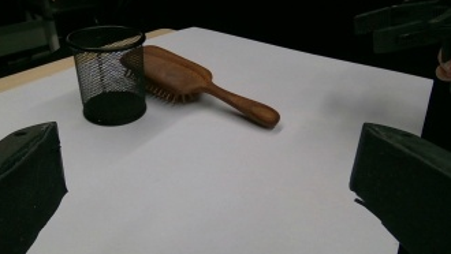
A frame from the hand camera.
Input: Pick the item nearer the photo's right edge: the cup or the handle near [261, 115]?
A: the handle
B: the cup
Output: A
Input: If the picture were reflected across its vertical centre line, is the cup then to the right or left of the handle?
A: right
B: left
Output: A
